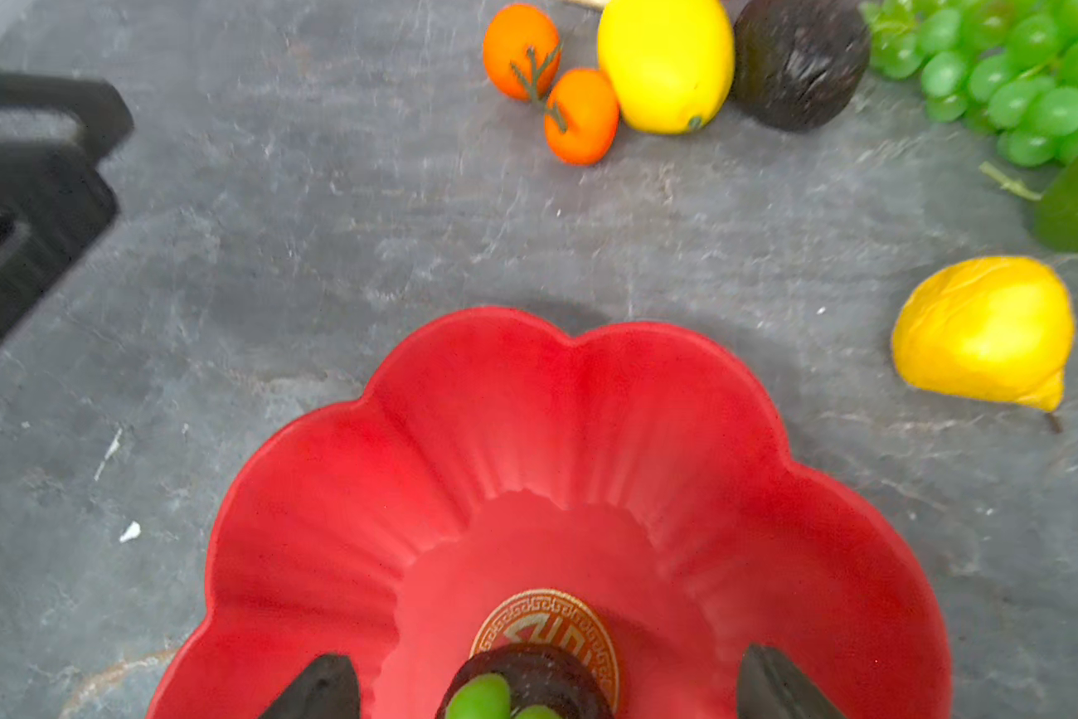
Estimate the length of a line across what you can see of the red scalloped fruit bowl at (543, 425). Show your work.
Physical size ~ 24.2 cm
Edge pixels: (205, 582), (928, 582)
Size in pixels = 928 - 205 = 723 px
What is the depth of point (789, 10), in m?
0.26
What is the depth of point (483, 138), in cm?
32.7
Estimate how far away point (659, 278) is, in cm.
27.6
